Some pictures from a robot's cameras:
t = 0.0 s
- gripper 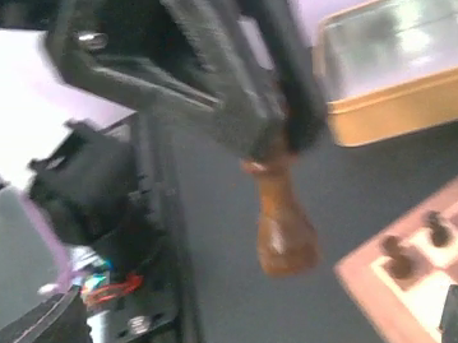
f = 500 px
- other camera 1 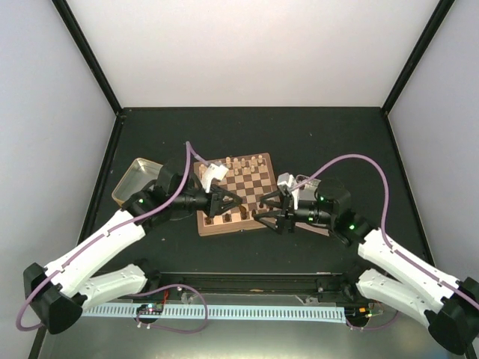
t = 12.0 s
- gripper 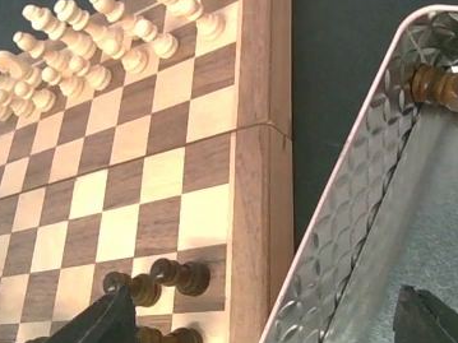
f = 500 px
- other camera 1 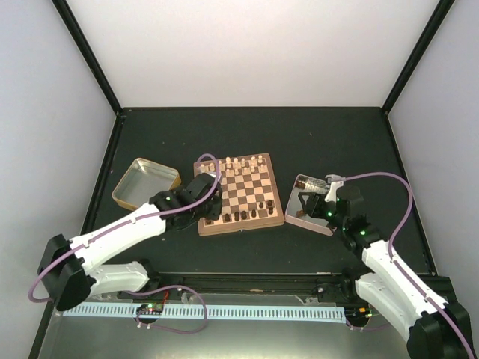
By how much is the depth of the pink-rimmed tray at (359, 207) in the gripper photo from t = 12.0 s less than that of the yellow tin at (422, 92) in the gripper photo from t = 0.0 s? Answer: 0.239 m
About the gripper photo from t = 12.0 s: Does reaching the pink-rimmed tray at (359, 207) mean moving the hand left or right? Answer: Right
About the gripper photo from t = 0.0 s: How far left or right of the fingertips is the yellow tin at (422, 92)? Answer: Right 0.145 m
